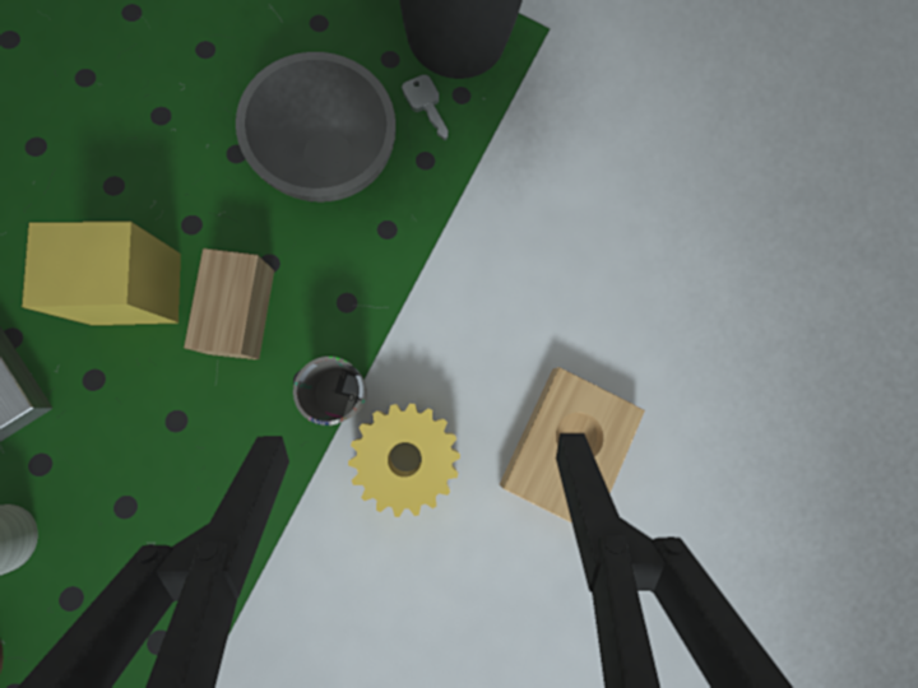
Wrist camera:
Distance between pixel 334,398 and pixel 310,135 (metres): 0.154 metres
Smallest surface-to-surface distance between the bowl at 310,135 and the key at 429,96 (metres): 0.026 metres
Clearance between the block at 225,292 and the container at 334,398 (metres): 0.033 metres
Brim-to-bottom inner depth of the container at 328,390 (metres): 0.032 metres
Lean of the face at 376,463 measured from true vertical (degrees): 90 degrees
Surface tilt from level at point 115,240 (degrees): 0 degrees
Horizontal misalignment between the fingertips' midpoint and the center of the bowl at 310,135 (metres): 0.171 metres
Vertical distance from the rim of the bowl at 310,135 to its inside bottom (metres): 0.031 metres
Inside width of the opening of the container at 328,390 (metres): 0.029 metres
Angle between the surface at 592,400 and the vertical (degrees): 90 degrees
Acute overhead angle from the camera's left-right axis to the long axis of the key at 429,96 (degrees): 62 degrees
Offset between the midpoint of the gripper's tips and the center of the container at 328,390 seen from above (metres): 0.050 metres
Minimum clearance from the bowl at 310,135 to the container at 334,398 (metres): 0.083 metres
